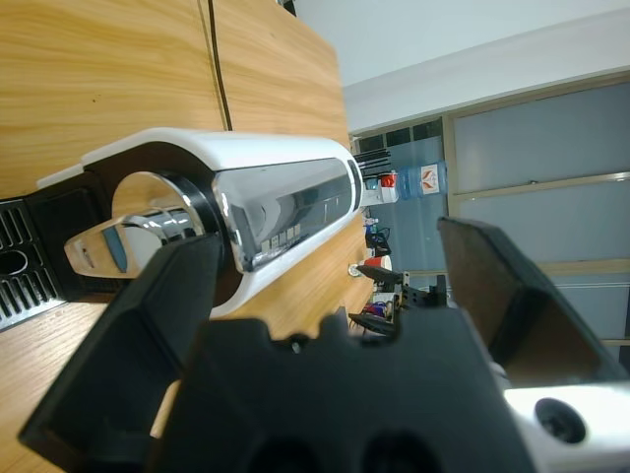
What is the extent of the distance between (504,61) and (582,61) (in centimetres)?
37.2

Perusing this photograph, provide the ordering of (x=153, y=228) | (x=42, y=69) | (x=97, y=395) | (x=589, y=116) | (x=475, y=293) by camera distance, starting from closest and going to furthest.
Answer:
(x=97, y=395) → (x=475, y=293) → (x=153, y=228) → (x=42, y=69) → (x=589, y=116)

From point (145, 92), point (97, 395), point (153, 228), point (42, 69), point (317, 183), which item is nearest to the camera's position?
point (97, 395)

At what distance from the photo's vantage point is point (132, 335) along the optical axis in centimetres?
7.1

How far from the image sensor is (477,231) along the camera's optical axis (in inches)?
3.61

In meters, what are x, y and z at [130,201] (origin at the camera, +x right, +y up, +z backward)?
(-0.094, 0.027, -0.144)

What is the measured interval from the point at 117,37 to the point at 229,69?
181 mm

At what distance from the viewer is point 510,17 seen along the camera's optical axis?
5.009 ft

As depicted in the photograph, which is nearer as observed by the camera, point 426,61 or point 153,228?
point 153,228

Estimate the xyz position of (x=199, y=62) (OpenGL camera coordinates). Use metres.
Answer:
(-0.166, 0.262, -0.396)

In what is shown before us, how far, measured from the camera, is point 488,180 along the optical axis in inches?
81.36

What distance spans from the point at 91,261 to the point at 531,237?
252.6 cm

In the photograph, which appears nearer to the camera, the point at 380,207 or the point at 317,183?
the point at 317,183

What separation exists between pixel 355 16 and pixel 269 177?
2.265 meters

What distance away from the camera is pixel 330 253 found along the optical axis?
2.509 feet

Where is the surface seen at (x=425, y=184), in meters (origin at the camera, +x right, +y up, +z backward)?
(0.733, 0.497, -2.055)

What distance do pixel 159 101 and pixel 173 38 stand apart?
0.093 metres

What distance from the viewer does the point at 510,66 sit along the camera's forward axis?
5.266 feet

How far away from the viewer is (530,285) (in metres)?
0.070

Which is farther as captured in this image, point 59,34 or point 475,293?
point 59,34

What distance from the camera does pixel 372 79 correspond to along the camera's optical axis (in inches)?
76.38

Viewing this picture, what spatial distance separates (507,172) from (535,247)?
57.9cm

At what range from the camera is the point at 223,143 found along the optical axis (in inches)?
5.69
